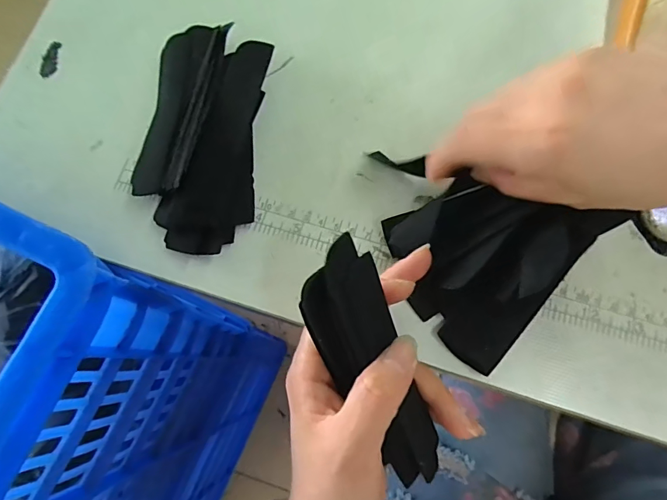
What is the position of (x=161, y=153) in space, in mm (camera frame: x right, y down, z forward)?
(-108, -61, 275)

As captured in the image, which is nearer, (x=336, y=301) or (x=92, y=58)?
(x=336, y=301)

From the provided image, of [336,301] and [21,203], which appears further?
[21,203]

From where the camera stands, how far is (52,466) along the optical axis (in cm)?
28.8

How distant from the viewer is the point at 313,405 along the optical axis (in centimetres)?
21.3

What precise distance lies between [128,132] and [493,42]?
0.834 ft

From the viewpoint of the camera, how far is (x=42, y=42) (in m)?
0.314

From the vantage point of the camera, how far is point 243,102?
0.911ft

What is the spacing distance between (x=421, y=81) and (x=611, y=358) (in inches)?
8.10

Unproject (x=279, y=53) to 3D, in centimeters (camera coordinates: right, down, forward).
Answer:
(-3.7, -13.6, 30.3)

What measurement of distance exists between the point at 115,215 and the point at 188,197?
0.057m

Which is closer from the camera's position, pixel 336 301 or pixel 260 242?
pixel 336 301

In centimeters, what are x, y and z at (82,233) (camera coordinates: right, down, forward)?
(-15.7, -1.0, 27.5)

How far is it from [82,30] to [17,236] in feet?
0.572

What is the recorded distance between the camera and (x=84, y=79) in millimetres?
308

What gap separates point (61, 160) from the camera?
0.290 metres

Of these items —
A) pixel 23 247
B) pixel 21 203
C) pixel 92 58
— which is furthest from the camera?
pixel 92 58

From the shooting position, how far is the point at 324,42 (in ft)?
1.005

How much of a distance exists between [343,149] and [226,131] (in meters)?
0.075

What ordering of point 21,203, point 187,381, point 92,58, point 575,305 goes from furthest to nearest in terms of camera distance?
point 187,381, point 92,58, point 21,203, point 575,305

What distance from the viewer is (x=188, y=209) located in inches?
10.14

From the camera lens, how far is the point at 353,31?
1.010 ft

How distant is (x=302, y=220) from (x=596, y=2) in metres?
0.259
